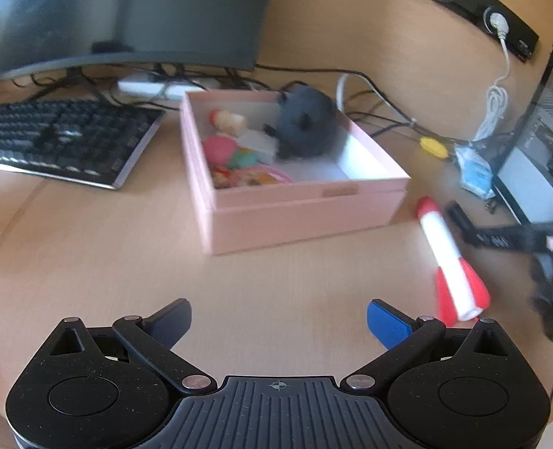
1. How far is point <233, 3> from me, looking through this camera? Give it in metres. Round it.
0.27
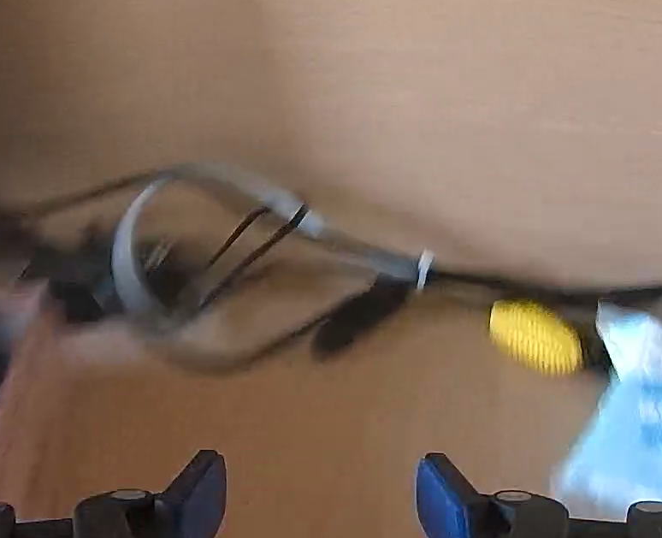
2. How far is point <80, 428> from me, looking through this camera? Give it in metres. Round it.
0.32
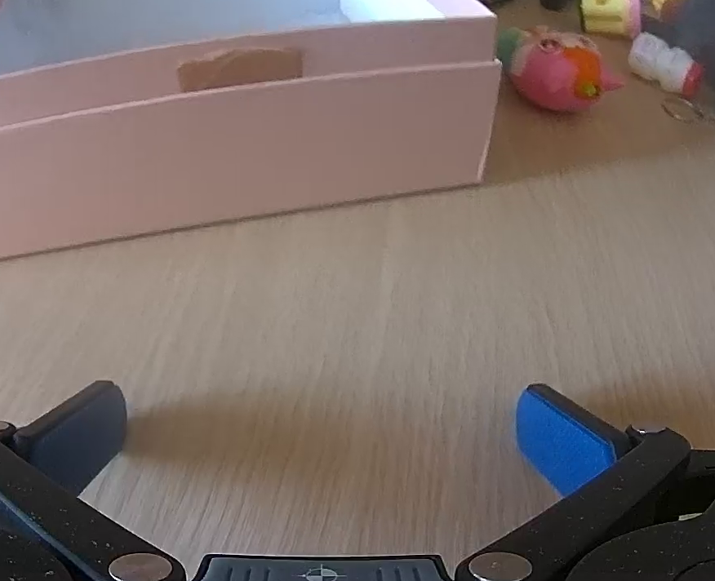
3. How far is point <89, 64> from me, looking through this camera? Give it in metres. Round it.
0.16
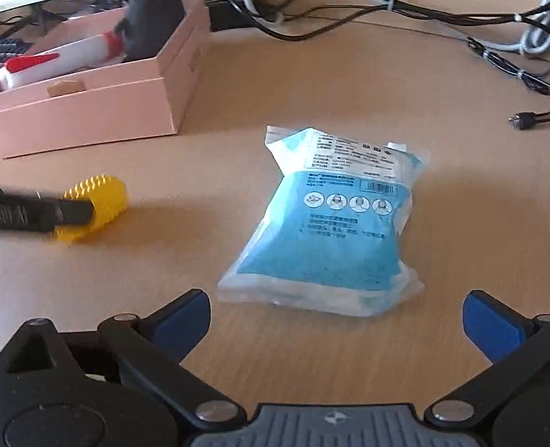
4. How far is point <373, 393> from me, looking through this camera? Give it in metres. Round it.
0.16
